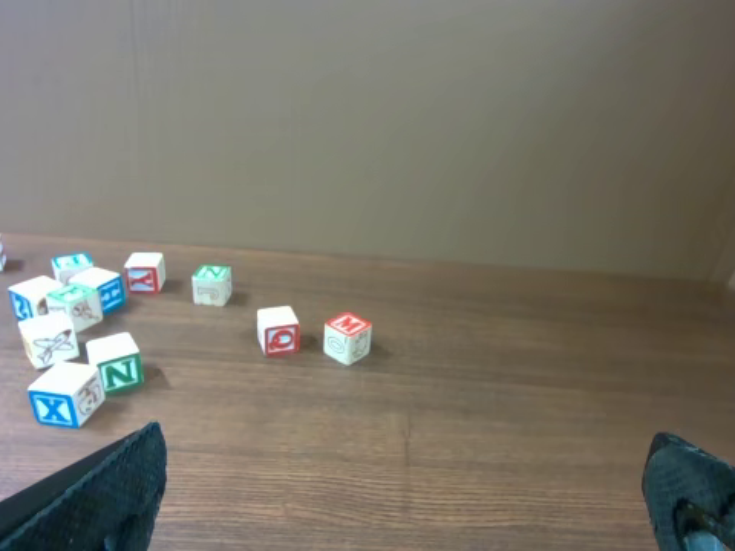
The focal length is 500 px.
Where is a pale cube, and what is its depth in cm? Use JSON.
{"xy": [65, 391], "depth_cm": 31.8}
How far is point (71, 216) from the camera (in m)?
0.585
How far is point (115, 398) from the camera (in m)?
0.359
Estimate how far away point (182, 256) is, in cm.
58.0
